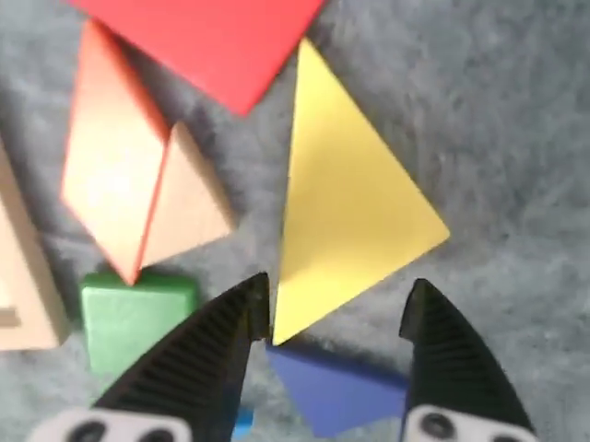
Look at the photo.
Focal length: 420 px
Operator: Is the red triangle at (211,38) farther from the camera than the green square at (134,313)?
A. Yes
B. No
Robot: B.
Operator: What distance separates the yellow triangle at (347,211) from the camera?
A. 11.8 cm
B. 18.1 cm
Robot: A.
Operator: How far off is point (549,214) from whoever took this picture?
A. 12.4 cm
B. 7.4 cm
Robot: A.
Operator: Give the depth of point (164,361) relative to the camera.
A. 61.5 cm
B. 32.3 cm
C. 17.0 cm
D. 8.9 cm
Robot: D.
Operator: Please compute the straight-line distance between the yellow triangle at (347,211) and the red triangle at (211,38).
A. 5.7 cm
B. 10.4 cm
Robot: A.
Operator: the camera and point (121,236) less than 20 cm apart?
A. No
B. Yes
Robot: B.
